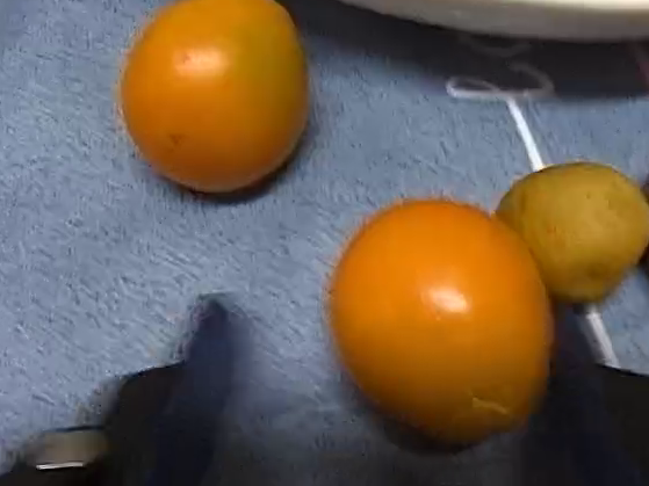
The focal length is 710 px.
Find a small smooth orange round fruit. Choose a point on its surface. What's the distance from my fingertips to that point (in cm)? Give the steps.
Where the fingertips would meet: pixel (386, 324), depth: about 13.1 cm
Small smooth orange round fruit: pixel (440, 317), depth: about 9.7 cm
Ahead = object depth - fingertip depth = 9.7 - 13.1 = -3.4 cm
Right of the fingertips: about 0.8 cm
Down from the fingertips: about -1.0 cm
Total distance = sqrt(ahead^2 + right^2 + down^2) = sqrt((-3.4)^2 + 0.8^2 + (-1.0)^2) = 3.6 cm
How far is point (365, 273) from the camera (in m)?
0.102
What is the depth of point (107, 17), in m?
0.162
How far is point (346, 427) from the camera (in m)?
0.113
